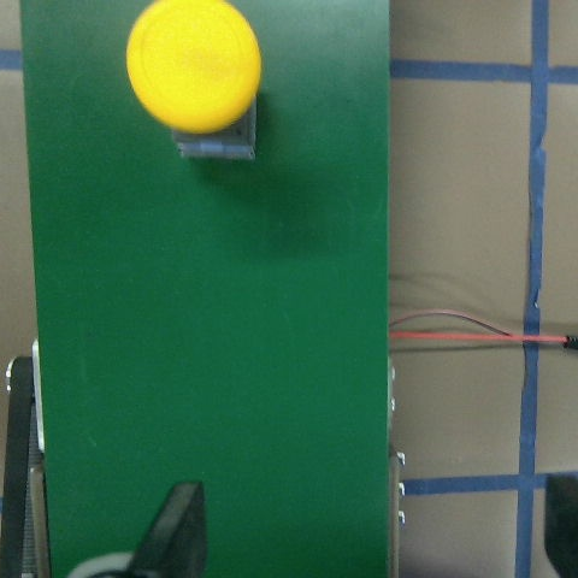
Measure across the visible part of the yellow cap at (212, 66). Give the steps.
Actual span ≈ 3.7 cm
Endpoints: (128, 66), (260, 66)
Apparent span = 260 − 128 = 132 px
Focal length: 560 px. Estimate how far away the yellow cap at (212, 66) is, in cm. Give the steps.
Distance = focal length × actual span ÷ apparent span = 560 × 3.7 ÷ 132 = 15.7 cm
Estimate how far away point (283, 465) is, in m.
0.250
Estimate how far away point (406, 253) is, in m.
0.317
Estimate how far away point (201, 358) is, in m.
0.241
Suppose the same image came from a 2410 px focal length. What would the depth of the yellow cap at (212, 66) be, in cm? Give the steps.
Distance = focal length × actual span ÷ apparent span = 2410 × 3.7 ÷ 132 = 67.6 cm
